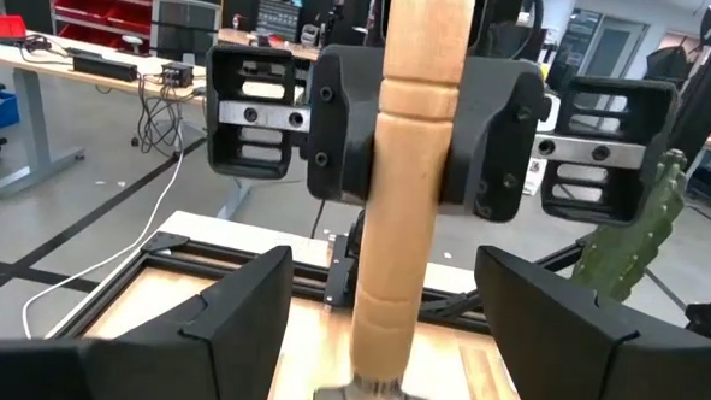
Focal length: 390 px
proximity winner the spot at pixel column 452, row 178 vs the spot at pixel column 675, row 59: The spot at pixel column 452, row 178
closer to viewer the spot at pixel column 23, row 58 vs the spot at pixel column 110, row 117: The spot at pixel column 23, row 58
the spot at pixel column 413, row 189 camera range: 8 cm
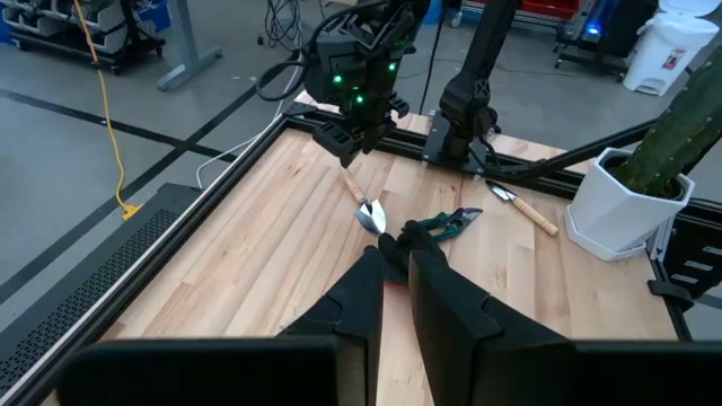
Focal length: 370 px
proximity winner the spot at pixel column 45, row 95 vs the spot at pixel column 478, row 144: The spot at pixel column 478, row 144
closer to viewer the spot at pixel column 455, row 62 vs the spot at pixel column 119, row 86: The spot at pixel column 119, row 86
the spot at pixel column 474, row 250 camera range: 60 cm
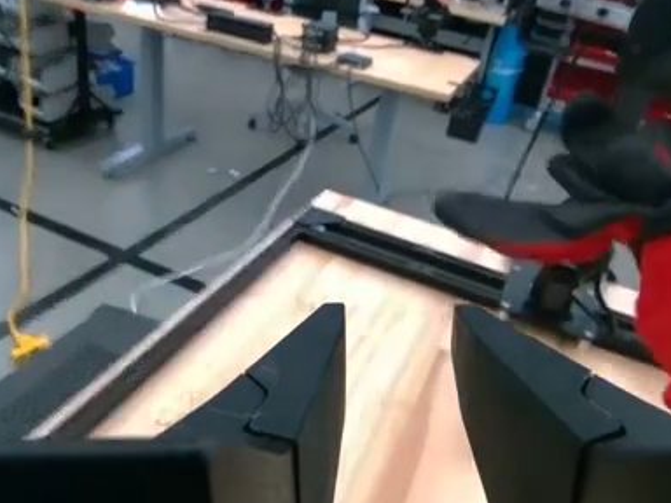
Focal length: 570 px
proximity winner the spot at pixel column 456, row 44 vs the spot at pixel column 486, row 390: The spot at pixel column 486, row 390
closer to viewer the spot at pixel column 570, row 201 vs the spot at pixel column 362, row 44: The spot at pixel column 570, row 201
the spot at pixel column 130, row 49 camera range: 375 cm
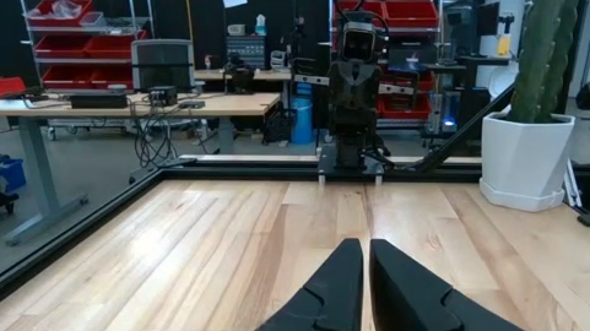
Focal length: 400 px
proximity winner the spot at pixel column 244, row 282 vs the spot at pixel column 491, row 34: The spot at pixel column 244, row 282
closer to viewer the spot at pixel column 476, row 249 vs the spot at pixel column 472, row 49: The spot at pixel column 476, row 249
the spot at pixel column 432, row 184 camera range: 72 cm
